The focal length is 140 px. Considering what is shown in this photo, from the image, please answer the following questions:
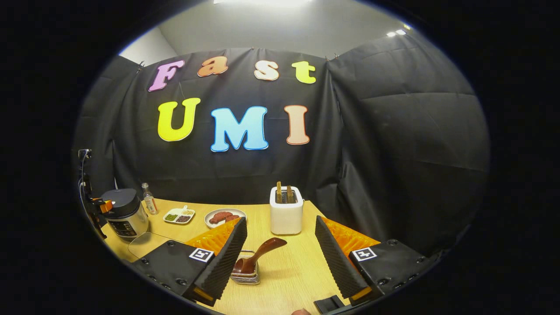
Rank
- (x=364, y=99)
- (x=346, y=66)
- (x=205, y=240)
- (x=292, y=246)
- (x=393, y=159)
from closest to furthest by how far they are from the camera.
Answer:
(x=205, y=240) < (x=292, y=246) < (x=393, y=159) < (x=364, y=99) < (x=346, y=66)

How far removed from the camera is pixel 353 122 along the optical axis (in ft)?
2.707

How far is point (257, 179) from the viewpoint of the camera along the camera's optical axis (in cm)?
92.0

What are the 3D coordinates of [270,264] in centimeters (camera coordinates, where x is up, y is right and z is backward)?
(-36.0, -3.4, -31.1)

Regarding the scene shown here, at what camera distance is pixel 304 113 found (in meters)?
0.983

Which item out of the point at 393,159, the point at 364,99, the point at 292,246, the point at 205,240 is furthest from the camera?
the point at 364,99

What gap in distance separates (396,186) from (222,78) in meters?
1.351

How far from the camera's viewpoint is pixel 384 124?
0.587 m

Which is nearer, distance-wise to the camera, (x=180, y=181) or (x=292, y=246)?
(x=292, y=246)

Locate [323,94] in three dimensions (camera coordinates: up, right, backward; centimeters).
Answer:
(62.8, 35.3, -101.2)

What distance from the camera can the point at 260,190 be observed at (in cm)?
93.1

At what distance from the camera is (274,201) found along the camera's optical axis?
19.31 inches

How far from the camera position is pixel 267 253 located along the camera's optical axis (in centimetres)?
36.6

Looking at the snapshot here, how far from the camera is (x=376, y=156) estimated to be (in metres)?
0.670

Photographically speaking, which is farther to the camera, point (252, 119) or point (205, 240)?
point (252, 119)

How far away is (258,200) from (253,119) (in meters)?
0.625

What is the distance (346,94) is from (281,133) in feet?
1.964

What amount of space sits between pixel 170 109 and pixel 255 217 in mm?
978

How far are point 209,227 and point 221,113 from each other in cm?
76.1

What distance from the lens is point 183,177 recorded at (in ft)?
2.511

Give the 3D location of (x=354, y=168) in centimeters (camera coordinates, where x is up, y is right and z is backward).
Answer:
(-6.4, 49.8, -85.7)

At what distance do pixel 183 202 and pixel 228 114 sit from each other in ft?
2.486
